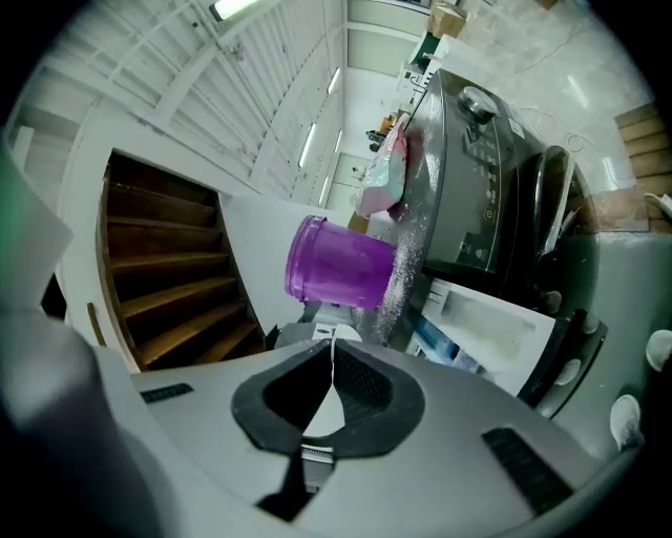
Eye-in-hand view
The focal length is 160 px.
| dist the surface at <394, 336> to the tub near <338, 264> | 13 centimetres |
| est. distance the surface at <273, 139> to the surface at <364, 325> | 311 centimetres |
